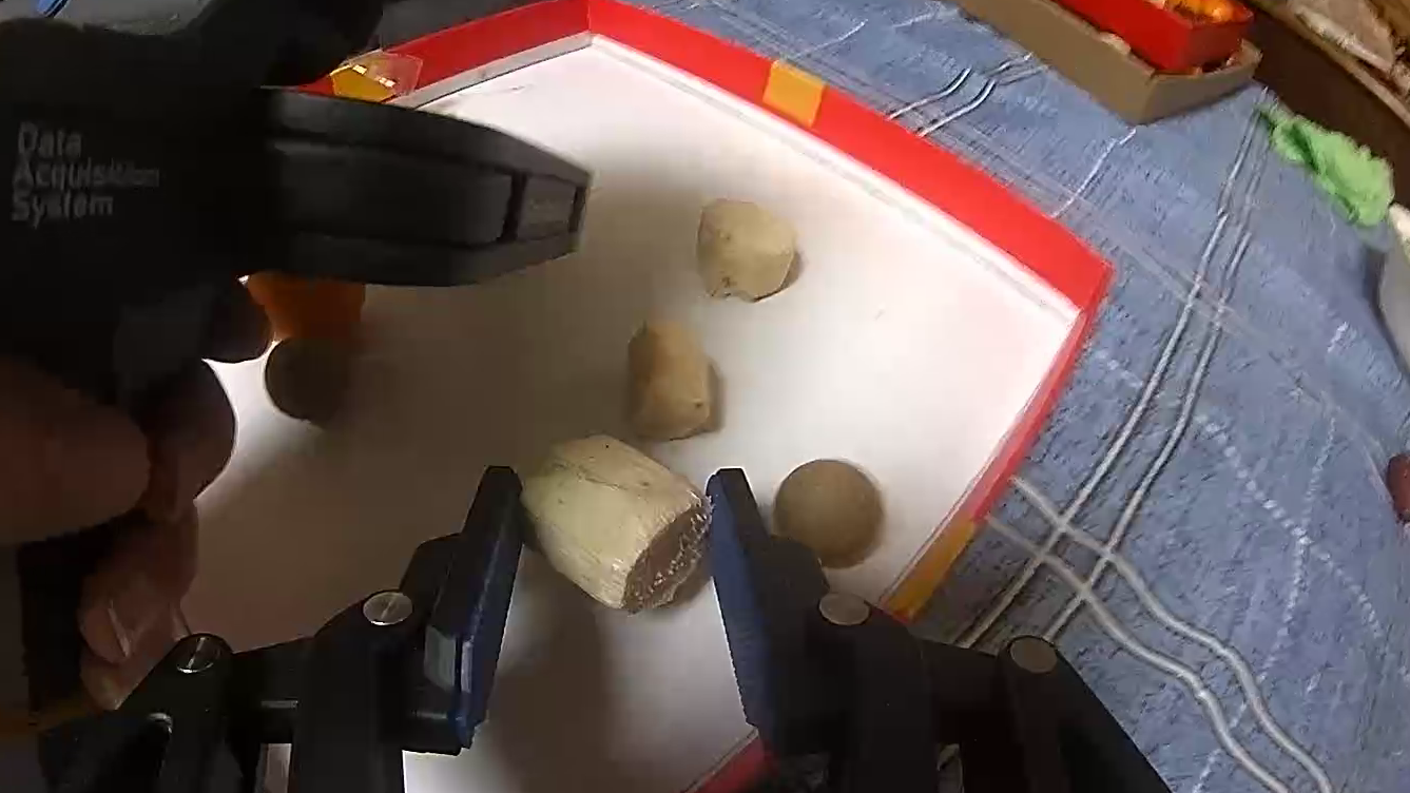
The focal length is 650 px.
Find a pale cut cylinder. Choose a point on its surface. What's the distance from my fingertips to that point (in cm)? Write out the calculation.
Where the fingertips would meet: pixel (615, 513), depth ≈ 12.9 cm
Pale cut cylinder: pixel (621, 524), depth ≈ 10.6 cm
Ahead = object depth - fingertip depth = 10.6 - 12.9 = -2.3 cm
Right of the fingertips ≈ 0.1 cm
Down from the fingertips ≈ -0.5 cm
Total distance = sqrt(ahead^2 + right^2 + down^2) = sqrt((-2.3)^2 + 0.1^2 + (-0.5)^2) = 2.4 cm
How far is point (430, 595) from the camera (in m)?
0.081
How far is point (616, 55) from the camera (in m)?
0.287
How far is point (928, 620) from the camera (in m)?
0.120
